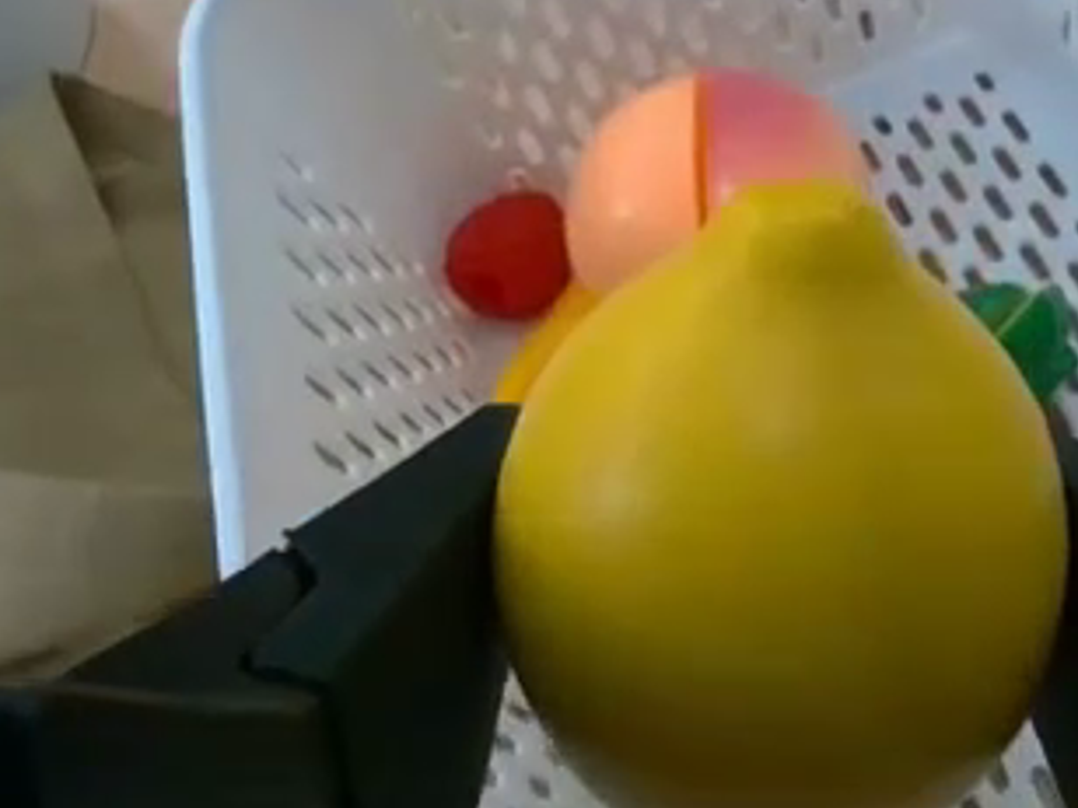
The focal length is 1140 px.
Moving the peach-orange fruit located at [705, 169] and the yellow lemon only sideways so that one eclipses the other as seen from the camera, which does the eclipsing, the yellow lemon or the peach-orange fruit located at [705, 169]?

The yellow lemon.

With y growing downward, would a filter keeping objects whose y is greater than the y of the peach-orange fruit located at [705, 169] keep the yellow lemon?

Yes.

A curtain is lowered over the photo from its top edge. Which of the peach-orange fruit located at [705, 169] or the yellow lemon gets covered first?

The peach-orange fruit.

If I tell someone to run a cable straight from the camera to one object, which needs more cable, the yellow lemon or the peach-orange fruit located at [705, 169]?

The peach-orange fruit.

